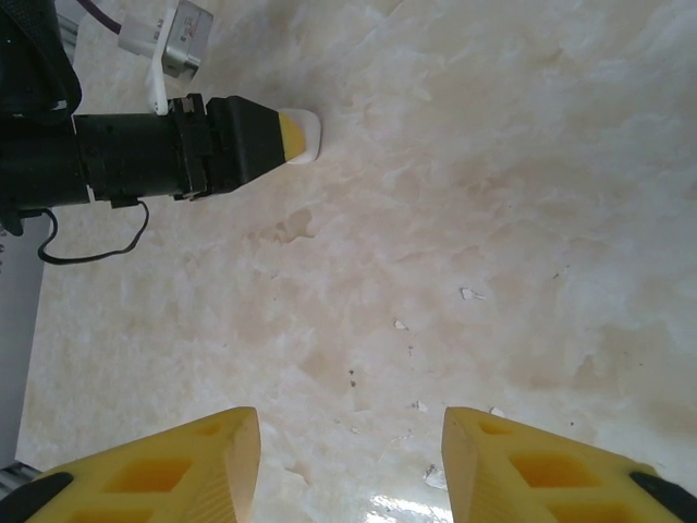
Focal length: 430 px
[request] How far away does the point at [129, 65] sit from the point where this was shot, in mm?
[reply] Approximately 589 mm.
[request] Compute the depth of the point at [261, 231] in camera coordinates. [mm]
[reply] Approximately 384 mm.
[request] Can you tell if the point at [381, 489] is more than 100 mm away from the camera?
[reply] Yes.
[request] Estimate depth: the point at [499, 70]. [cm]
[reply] Approximately 27.9 cm.
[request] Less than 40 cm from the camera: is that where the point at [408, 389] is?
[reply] Yes.
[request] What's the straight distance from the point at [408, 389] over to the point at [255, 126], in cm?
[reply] Approximately 20.7 cm.
